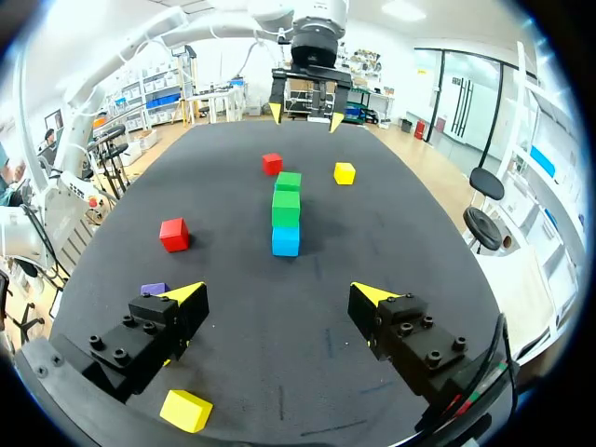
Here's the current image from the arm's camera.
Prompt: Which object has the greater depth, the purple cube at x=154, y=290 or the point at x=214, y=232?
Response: The point at x=214, y=232

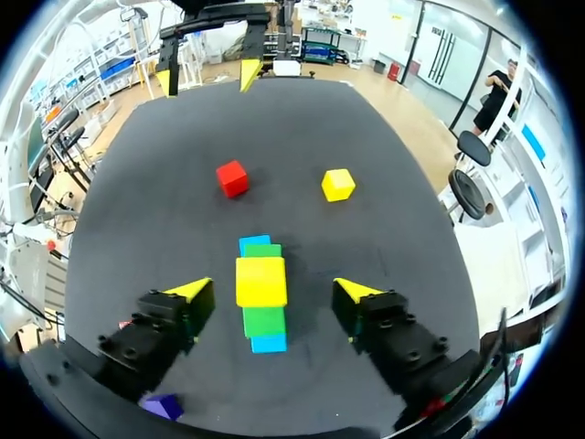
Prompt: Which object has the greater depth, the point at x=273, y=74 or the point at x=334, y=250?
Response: The point at x=273, y=74

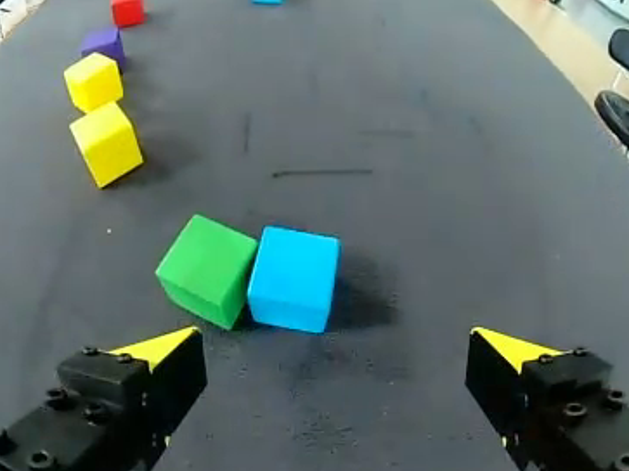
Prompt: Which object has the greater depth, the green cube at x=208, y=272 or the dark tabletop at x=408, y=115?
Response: The dark tabletop

